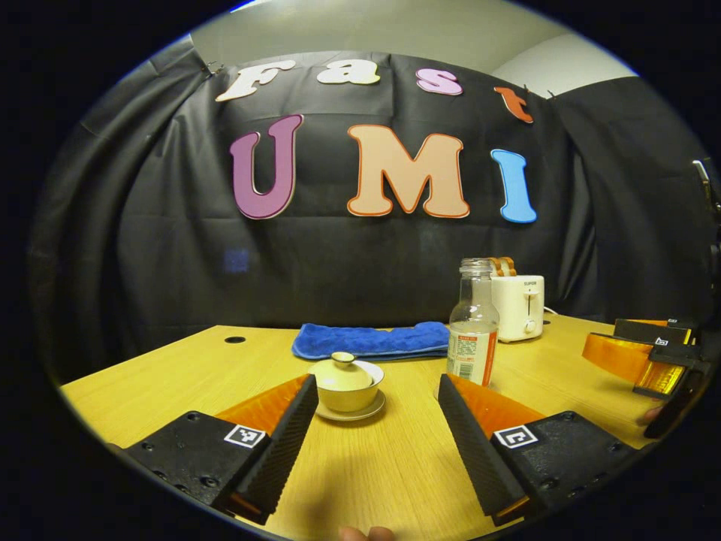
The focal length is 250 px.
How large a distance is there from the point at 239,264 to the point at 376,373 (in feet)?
1.741

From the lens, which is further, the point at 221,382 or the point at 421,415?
the point at 221,382

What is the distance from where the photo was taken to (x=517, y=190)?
0.598 m

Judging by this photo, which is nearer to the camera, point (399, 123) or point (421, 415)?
point (421, 415)

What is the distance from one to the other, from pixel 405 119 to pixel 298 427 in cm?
78.2

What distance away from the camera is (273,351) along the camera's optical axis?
0.447 meters

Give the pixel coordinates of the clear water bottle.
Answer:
[472,339]

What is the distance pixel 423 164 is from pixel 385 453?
67.1 cm

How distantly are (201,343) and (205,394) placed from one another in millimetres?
263

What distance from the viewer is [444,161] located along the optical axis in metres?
0.575

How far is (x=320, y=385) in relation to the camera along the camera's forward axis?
0.701ft

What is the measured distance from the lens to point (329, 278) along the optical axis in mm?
609

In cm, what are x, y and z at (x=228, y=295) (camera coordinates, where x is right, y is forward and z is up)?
(-38.0, 61.4, -7.9)

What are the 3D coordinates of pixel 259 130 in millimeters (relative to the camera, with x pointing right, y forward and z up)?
(-311, 559, 474)

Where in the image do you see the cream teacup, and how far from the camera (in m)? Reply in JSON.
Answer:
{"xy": [348, 394], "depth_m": 0.205}

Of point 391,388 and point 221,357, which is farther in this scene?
point 221,357

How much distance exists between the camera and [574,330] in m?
0.413

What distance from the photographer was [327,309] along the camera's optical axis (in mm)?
624

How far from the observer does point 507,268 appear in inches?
19.21
